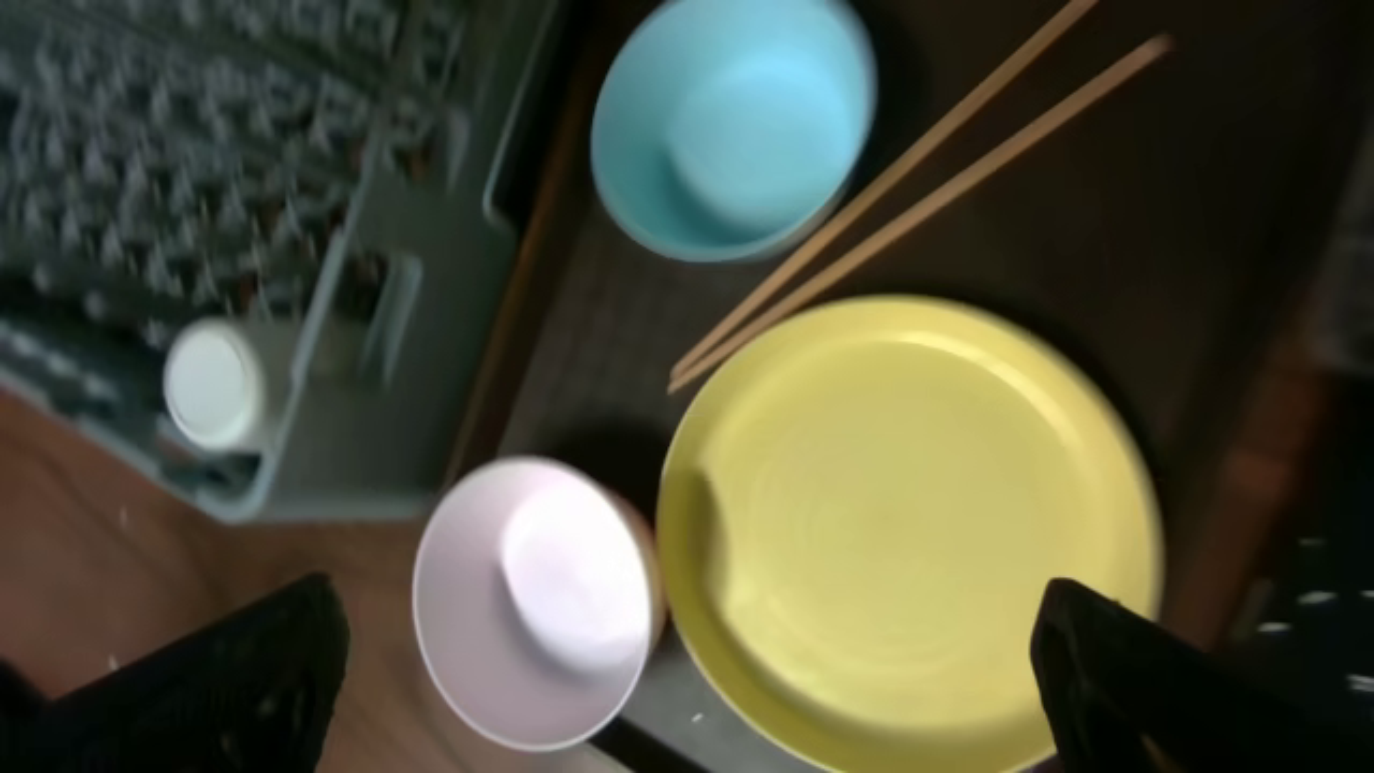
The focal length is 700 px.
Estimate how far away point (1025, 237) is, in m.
0.280
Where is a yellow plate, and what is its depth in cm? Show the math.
Location: (904, 473)
Opposite edges: (660, 534), (1158, 534)
Size in the image = 1158 - 660 = 498 px
Actual size ≈ 18.7 cm
Depth = focal length * actual size / size in the image = 700 * 18.7 / 498 = 26.3 cm
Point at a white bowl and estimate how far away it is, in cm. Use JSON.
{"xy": [537, 593], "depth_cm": 34.2}
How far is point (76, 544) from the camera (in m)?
0.489
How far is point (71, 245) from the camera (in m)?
0.493
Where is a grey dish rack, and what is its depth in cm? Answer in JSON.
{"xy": [254, 159], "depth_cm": 43.1}
